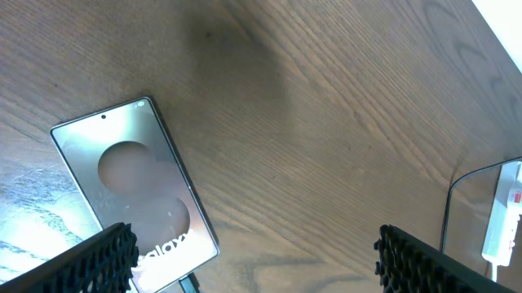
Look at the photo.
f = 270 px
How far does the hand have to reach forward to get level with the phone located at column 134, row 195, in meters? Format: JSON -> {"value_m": 0.118}
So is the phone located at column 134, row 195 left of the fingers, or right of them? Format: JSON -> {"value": "left"}
